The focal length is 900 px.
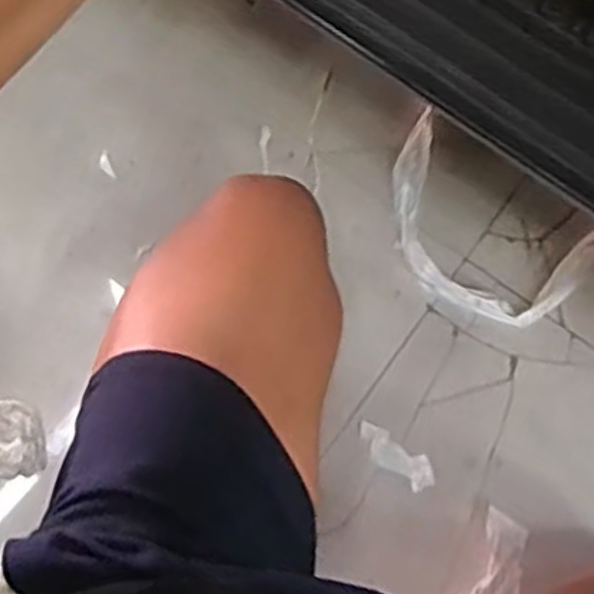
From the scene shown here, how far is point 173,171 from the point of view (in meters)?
1.044

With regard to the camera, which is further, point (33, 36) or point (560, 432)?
point (560, 432)

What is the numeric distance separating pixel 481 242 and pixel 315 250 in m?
0.365

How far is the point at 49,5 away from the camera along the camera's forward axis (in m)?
0.243

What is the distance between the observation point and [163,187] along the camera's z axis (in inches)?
40.85

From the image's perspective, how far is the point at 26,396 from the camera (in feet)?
3.129

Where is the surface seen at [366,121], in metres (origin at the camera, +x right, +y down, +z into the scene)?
(0.083, -0.214, 1.089)

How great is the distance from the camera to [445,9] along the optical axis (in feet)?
2.410

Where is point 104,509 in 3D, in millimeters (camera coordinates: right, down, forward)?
(-127, 138, 594)

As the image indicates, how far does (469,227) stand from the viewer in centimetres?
106.7

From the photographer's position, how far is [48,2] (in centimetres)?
24.1

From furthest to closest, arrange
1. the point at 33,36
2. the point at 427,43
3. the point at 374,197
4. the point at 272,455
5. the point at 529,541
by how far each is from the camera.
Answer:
the point at 374,197, the point at 529,541, the point at 427,43, the point at 272,455, the point at 33,36

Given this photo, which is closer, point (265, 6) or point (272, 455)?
point (272, 455)

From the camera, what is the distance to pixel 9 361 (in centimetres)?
95.9

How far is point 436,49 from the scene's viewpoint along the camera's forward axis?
0.753m

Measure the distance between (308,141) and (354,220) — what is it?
0.369 feet

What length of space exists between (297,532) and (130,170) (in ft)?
1.699

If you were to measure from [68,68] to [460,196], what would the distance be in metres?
0.503

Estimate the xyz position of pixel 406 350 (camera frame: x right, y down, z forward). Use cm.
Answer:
(11.6, 5.5, 101.4)

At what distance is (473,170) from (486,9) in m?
0.375

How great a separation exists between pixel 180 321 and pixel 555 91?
0.344m

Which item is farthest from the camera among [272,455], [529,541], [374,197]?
[374,197]
